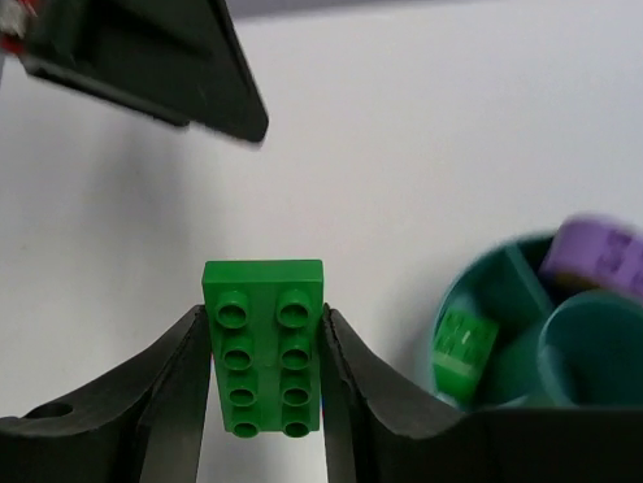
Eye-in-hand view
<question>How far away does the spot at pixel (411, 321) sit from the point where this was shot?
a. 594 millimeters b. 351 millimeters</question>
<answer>b.</answer>
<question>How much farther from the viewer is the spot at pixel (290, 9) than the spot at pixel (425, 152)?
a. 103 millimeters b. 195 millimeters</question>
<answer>a.</answer>
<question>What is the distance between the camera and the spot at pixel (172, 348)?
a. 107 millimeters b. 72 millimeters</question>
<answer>a.</answer>
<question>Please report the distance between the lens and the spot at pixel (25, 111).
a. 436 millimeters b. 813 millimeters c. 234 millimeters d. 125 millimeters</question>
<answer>a.</answer>
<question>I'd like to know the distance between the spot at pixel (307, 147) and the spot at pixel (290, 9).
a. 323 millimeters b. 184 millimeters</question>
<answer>b.</answer>
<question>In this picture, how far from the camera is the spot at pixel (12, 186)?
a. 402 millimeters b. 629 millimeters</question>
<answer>a.</answer>
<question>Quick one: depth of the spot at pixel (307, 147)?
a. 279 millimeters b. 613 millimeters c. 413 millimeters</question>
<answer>c.</answer>
